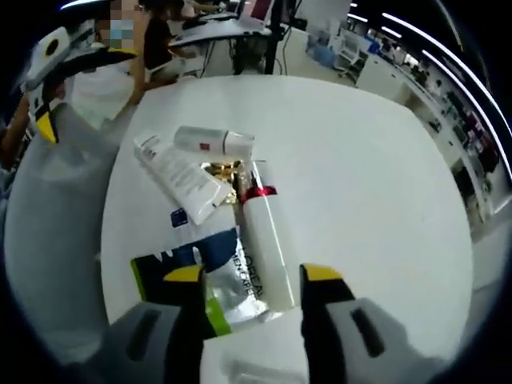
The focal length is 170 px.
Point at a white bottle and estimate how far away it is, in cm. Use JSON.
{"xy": [276, 263], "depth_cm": 15.2}
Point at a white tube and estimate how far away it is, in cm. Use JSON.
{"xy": [180, 178], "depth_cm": 19.3}
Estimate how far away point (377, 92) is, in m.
1.629
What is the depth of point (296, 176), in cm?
23.5
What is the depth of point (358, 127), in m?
0.315
